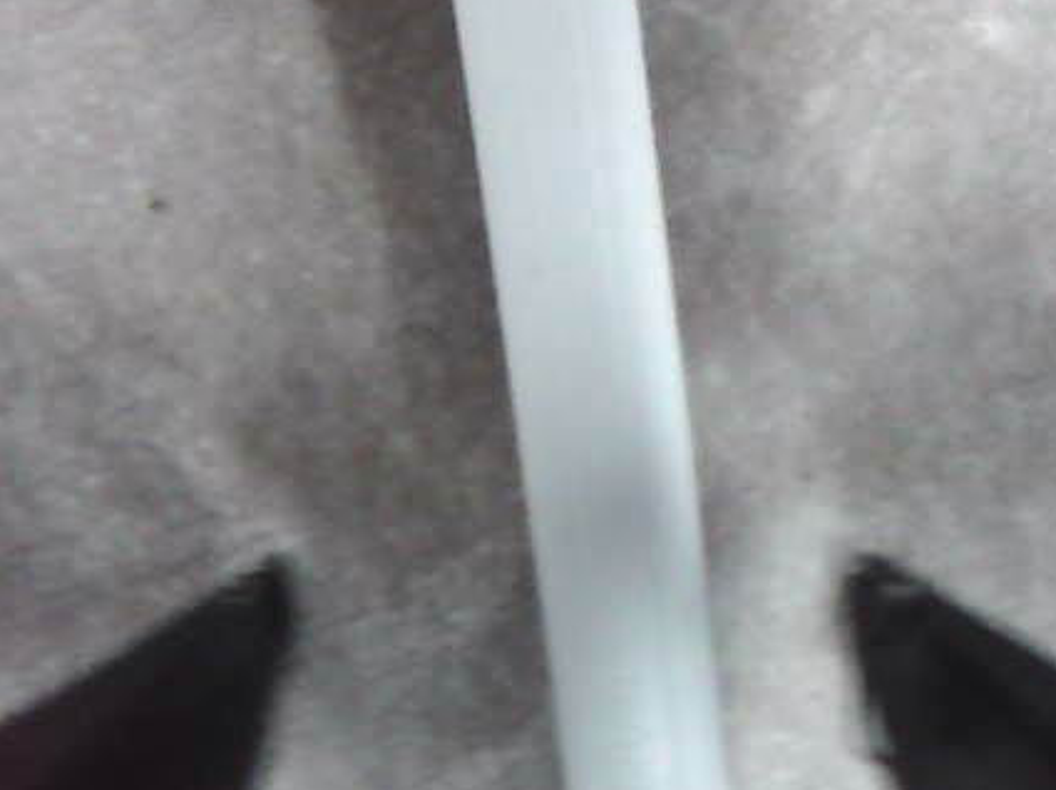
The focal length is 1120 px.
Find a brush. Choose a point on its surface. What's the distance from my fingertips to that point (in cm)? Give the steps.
Where the fingertips would meet: pixel (569, 597), depth: about 13.3 cm
Brush: pixel (590, 418), depth: about 11.9 cm
Forward = object depth - fingertip depth = 11.9 - 13.3 = -1.4 cm
Right of the fingertips: about 0.2 cm
Down from the fingertips: about -2.2 cm
Distance = sqrt(forward^2 + right^2 + down^2) = sqrt((-1.4)^2 + 0.2^2 + (-2.2)^2) = 2.6 cm
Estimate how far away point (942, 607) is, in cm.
11.5
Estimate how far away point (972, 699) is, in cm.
10.2
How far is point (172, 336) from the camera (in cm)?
13.4
